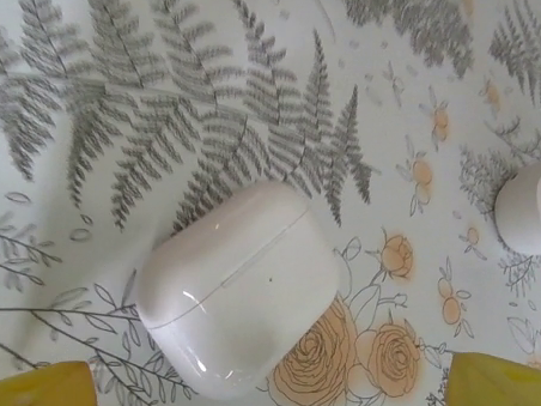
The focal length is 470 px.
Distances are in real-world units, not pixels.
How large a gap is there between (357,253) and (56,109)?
11.2 centimetres

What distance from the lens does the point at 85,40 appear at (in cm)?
13.0

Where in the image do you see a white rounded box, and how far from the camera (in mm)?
(238, 289), 116 mm

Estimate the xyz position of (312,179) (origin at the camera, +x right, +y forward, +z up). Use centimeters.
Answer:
(1.5, 17.0, 0.9)

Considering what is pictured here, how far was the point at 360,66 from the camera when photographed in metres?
0.201

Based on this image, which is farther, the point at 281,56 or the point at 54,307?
the point at 281,56

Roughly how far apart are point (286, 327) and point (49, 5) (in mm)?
109

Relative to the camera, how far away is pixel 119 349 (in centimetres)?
11.7

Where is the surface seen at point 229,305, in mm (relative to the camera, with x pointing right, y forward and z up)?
(-10, 113, -25)

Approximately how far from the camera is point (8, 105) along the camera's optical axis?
114 mm

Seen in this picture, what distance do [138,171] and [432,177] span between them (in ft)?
0.457

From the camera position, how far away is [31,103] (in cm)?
11.8

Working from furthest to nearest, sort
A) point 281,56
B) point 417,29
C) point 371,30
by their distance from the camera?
point 417,29 → point 371,30 → point 281,56

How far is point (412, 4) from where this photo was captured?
0.237 metres

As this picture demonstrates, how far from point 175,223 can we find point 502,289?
0.571 ft

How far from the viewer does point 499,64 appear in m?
0.283

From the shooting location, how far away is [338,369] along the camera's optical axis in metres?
0.158

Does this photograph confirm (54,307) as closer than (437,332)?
Yes
